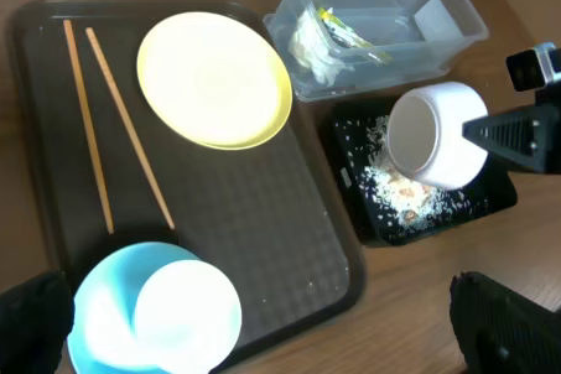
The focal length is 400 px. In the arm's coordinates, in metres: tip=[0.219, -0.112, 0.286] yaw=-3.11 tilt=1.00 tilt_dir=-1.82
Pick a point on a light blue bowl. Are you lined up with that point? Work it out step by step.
Light blue bowl: at (100, 341)
Spot straight below the gripper: (130, 336)
Error right in the image ≈ -0.013 m
Error up in the image ≈ -0.002 m
Image right, in the arm's axes = (cos(yaw), sin(yaw)) = (cos(-3.11), sin(-3.11)) = (-1.000, -0.032)
Image up, in the arm's axes = (-sin(yaw), cos(yaw)) = (0.032, -1.000)
Move = error right × image right + error up × image up = -0.013 × (-1.000, -0.032) + (-0.002) × (0.032, -1.000) = (0.013, 0.002) m
New position = tip + move = (0.219, -0.112) + (0.013, 0.002) = (0.232, -0.110) m
Length of the move = √(0.013² + 0.002²) = 0.013 m
Lined up (within 0.02 m)? 0.013 < 0.02, so yes
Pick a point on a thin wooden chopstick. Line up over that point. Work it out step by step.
Thin wooden chopstick: at (89, 31)
Spot straight below the gripper: (130, 336)
Error right in the image ≈ -0.081 m
Error up in the image ≈ 0.306 m
Image right, in the arm's axes = (cos(yaw), sin(yaw)) = (cos(-3.11), sin(-3.11)) = (-1.000, -0.032)
Image up, in the arm's axes = (-sin(yaw), cos(yaw)) = (0.032, -1.000)
Move = error right × image right + error up × image up = -0.081 × (-1.000, -0.032) + 0.306 × (0.032, -1.000) = (0.091, -0.303) m
New position = tip + move = (0.219, -0.112) + (0.091, -0.303) = (0.310, -0.415) m
Length of the move = √(0.091² + (-0.303)²) = 0.316 m
Already lined up (within 0.02 m)? 0.316 ≥ 0.02, so no
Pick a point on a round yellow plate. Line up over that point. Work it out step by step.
Round yellow plate: at (213, 77)
Spot straight below the gripper: (130, 336)
Error right in the image ≈ 0.062 m
Error up in the image ≈ 0.286 m
Image right, in the arm's axes = (cos(yaw), sin(yaw)) = (cos(-3.11), sin(-3.11)) = (-1.000, -0.032)
Image up, in the arm's axes = (-sin(yaw), cos(yaw)) = (0.032, -1.000)
Move = error right × image right + error up × image up = 0.062 × (-1.000, -0.032) + 0.286 × (0.032, -1.000) = (-0.053, -0.288) m
New position = tip + move = (0.219, -0.112) + (-0.053, -0.288) = (0.166, -0.400) m
Length of the move = √((-0.053)² + (-0.288)²) = 0.293 m
Already lined up (within 0.02 m)? 0.293 ≥ 0.02, so no
